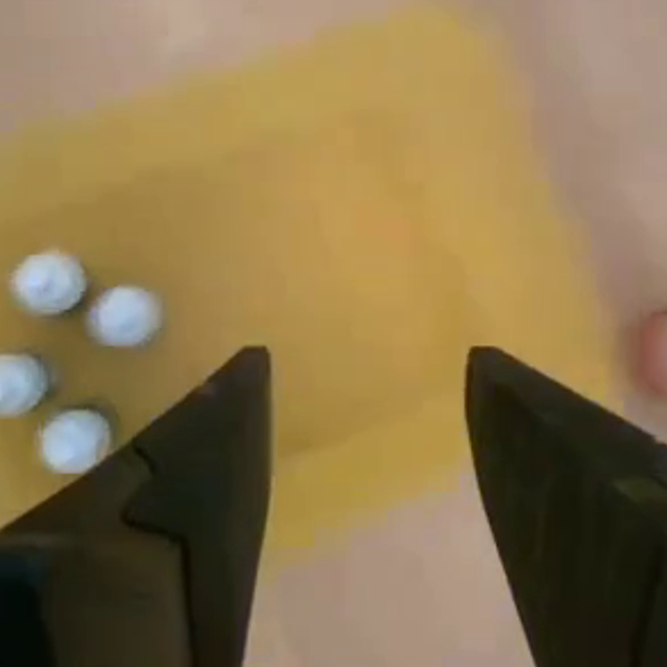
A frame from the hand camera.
Query: Seen from the wrist camera, is moving the white cap seen at [78, 431] toward the yellow tray seen at [310, 192] a move to the right or to the left?
Result: right
Query: Does the white-capped bottle seen at [48, 278] measure wider than 4 cm? Answer yes or no.
Result: no
Query: For the yellow tray seen at [310, 192] to end up at the white-capped bottle seen at [48, 278], does it shift right or left?
Result: left
Query: Looking from the yellow tray seen at [310, 192] in the image, is the white cap seen at [78, 431] up or down?
Result: down
Query: Answer up or down. In the frame, which way is the white-capped bottle seen at [48, 278] from the white cap seen at [78, 431]?
Result: up
